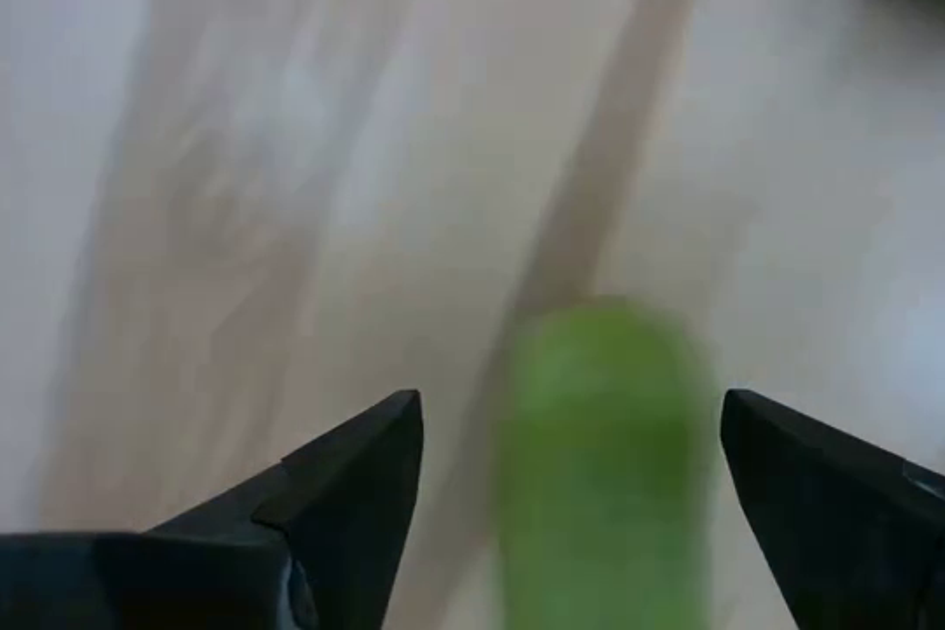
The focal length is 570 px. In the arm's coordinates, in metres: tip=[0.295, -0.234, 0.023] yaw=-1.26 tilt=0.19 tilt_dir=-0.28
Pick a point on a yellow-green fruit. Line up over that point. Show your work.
Yellow-green fruit: pixel (602, 454)
Spot straight below the gripper: (551, 380)
Error right in the image: about 0.013 m
Error up in the image: about -0.020 m
Image right, in the arm's axes = (cos(yaw), sin(yaw)) = (cos(-1.26), sin(-1.26)) = (0.306, -0.952)
Image up, in the arm's axes = (-sin(yaw), cos(yaw)) = (0.952, 0.306)
Move = error right * image right + error up * image up = 0.013 * (0.306, -0.952) + (-0.020) * (0.952, 0.306) = (-0.015, -0.018) m
Target = tip + move = (0.295, -0.234) + (-0.015, -0.018) = (0.280, -0.252) m
Length of the move = sqrt((-0.015)^2 + (-0.018)^2) = 0.023 m
Lined up to begin with (within 0.02 m)? 0.023 >= 0.02, so no
